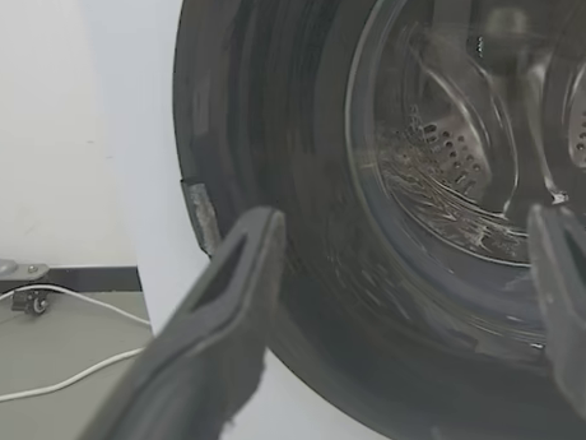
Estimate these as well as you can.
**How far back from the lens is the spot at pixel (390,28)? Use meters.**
0.374 meters

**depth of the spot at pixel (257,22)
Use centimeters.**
34.7 centimeters

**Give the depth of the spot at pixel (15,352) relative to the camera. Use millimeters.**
1111 millimeters

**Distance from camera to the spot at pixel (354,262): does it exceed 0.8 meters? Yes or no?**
No

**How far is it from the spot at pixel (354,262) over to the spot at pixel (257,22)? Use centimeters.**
16.5 centimeters

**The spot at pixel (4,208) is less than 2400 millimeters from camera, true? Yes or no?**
Yes

